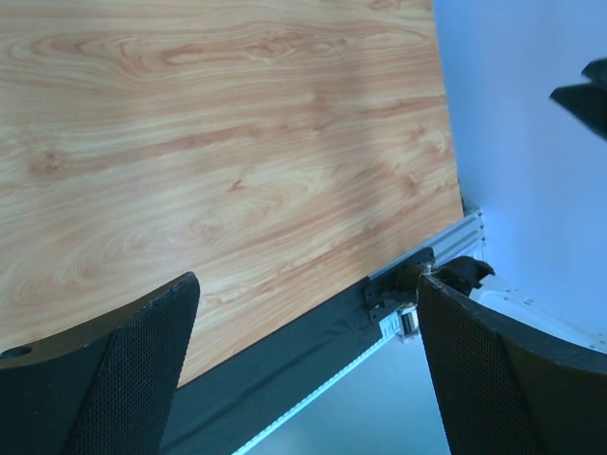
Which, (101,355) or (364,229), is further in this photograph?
(364,229)

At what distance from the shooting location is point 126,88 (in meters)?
0.393

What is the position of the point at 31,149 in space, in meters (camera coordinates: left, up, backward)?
(0.249, 0.072, -0.345)

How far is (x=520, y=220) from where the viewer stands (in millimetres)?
788

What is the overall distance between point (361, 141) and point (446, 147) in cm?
25.0

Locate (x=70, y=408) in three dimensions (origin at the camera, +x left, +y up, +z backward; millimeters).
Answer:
(43, -33, -69)

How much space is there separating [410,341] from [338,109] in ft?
1.439

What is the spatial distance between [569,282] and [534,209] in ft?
0.549

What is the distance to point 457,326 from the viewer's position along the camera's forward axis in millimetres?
106

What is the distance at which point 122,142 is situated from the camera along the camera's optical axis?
1.286ft

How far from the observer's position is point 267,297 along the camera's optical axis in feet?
1.669

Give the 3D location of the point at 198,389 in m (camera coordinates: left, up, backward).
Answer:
(0.125, -0.195, -0.449)

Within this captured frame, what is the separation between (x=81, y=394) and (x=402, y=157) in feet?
2.176

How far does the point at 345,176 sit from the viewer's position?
0.590 metres

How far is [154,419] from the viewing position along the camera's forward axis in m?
0.106

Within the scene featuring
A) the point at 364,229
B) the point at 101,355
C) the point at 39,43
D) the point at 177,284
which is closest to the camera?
the point at 101,355

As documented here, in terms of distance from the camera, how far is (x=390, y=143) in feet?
2.148

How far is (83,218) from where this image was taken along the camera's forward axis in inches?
14.68

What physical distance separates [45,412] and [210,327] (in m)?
0.413

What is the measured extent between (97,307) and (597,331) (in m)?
0.887

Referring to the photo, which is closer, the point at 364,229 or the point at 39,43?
the point at 39,43

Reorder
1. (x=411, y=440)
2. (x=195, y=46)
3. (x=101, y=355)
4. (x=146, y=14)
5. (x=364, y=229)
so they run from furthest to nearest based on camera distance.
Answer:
(x=411, y=440) → (x=364, y=229) → (x=195, y=46) → (x=146, y=14) → (x=101, y=355)

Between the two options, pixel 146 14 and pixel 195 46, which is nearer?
pixel 146 14
